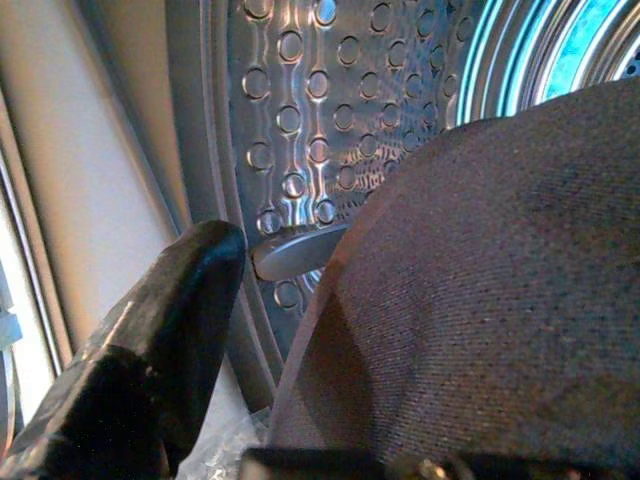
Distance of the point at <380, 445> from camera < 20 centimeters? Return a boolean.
true
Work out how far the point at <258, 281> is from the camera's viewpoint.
29.2 centimeters
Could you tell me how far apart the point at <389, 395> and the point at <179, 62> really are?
21.0 centimeters
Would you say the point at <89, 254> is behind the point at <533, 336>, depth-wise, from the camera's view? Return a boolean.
true
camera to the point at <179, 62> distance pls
22.0 centimeters
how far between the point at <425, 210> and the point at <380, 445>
4.8 centimeters
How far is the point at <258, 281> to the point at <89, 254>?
12.6 centimeters
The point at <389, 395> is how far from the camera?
7.7 centimeters
